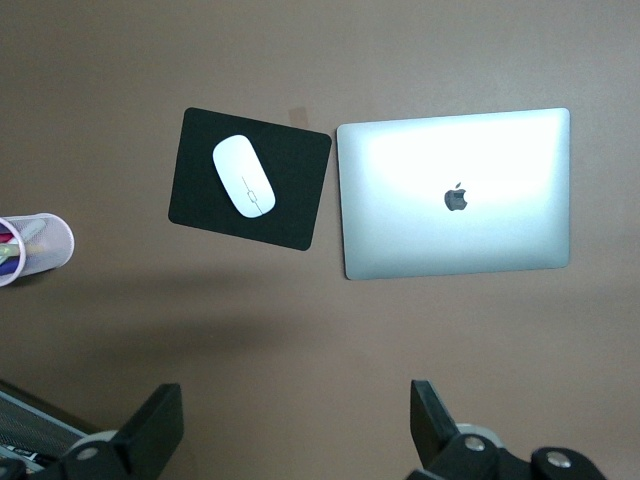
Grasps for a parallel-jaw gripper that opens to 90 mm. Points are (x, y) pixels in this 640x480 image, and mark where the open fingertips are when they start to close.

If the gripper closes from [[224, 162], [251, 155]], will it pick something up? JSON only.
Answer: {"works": false, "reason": "too_narrow"}

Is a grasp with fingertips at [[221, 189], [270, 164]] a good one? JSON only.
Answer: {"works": true}

